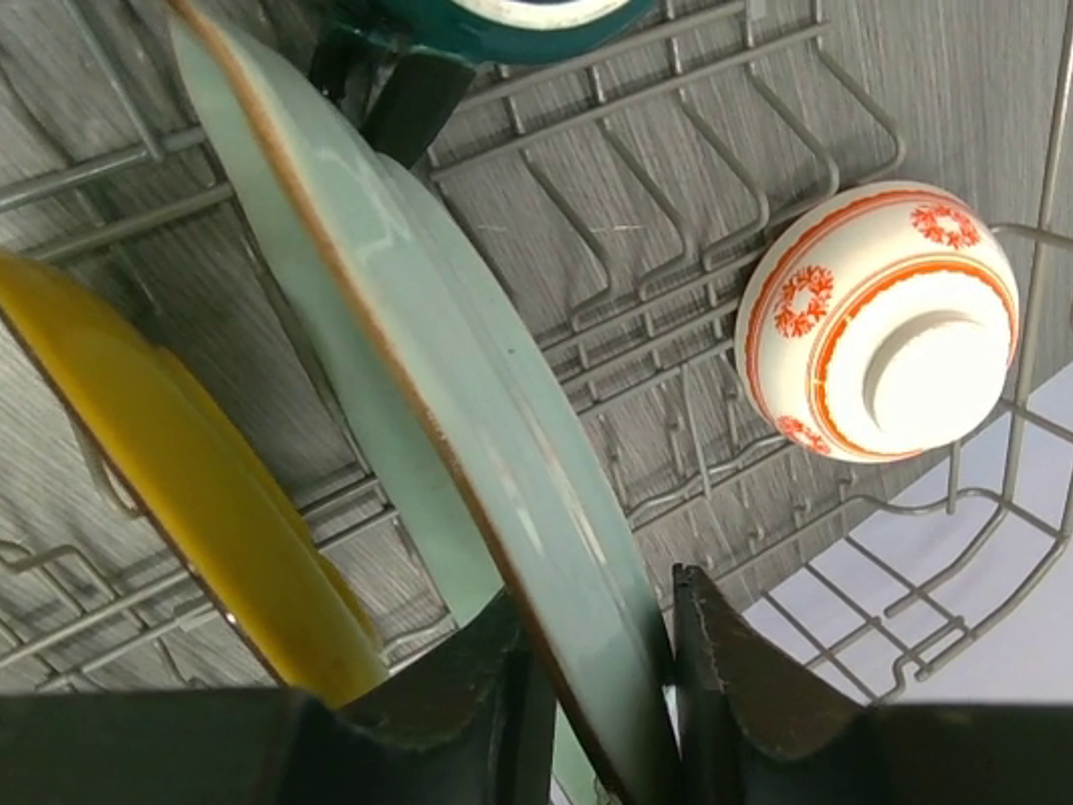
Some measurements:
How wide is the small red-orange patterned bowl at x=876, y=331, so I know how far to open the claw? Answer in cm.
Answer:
Looks like 10.1 cm.
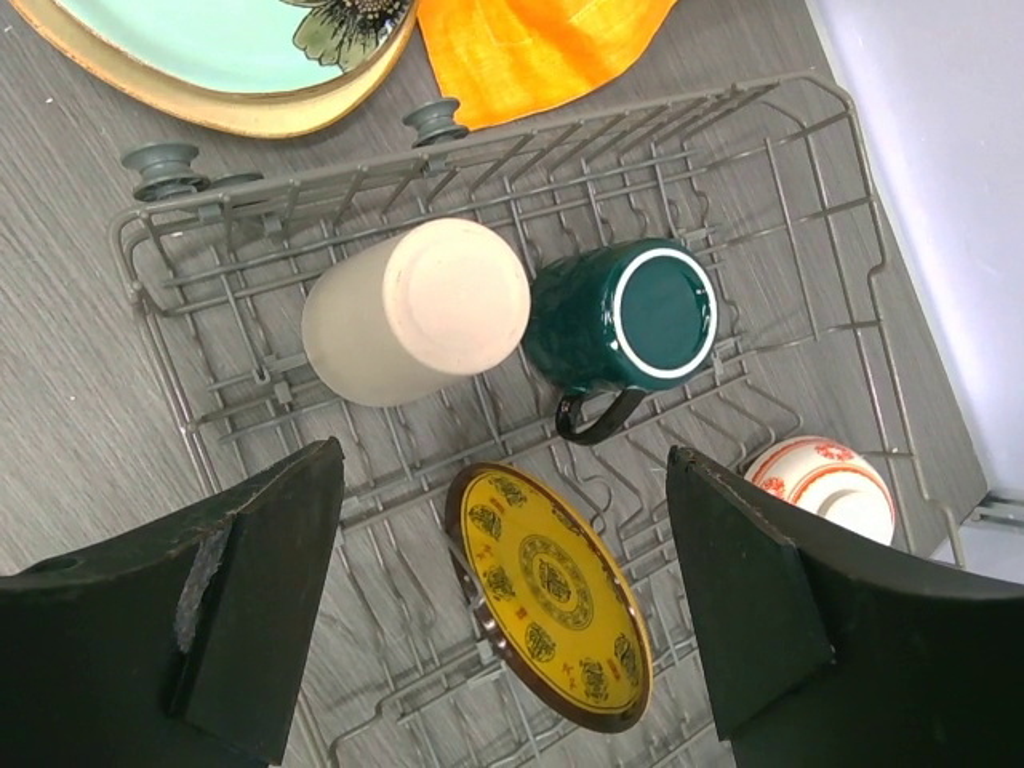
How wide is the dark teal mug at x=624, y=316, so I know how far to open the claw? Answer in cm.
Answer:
Looks like 11.1 cm.
